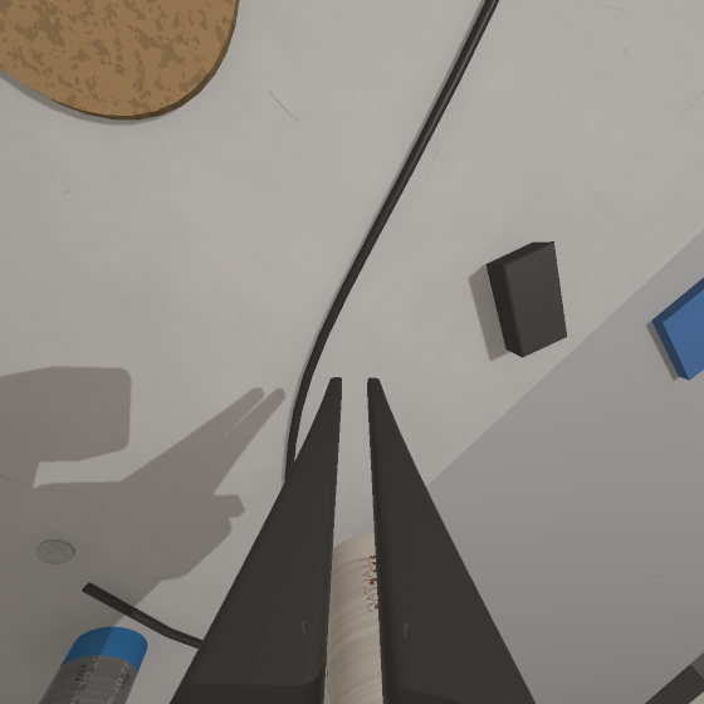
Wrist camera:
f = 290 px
| sensor-to-block near (528, 298) distance (centimetres) | 14.3 |
| depth at point (454, 346) (centimetres) | 16.4 |
| the bottle near (353, 625) camera range (centimetres) | 15.8 |
| point (562, 414) distance from viewpoint (centimetres) | 19.6 |
| point (604, 340) depth value (centimetres) | 18.0 |
| point (572, 203) depth (from camera) (centimetres) | 14.6 |
| depth at point (243, 194) (centimetres) | 12.3 |
